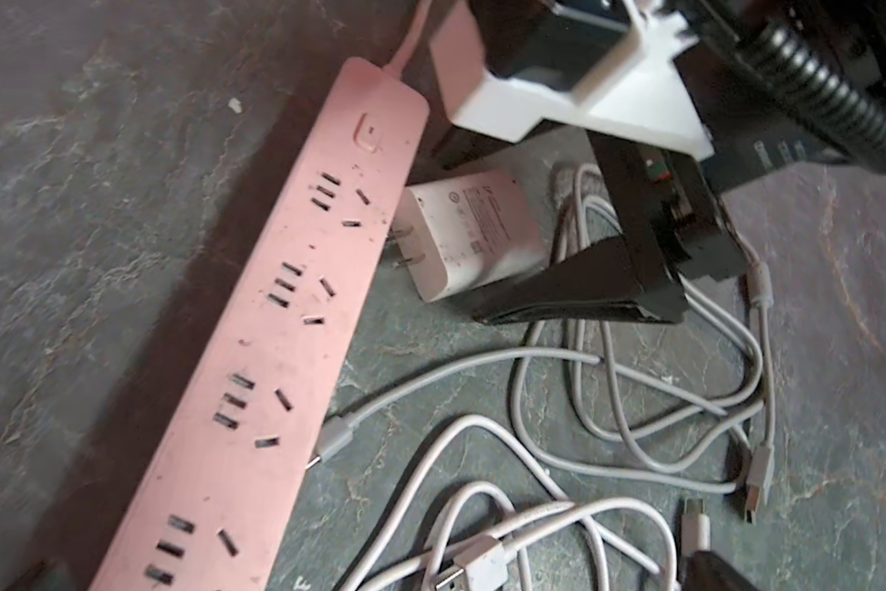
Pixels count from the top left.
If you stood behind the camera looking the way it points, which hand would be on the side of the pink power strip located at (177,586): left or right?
left
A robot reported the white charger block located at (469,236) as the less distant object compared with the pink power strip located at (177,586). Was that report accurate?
no
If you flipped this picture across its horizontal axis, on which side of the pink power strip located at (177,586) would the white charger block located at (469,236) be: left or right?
right
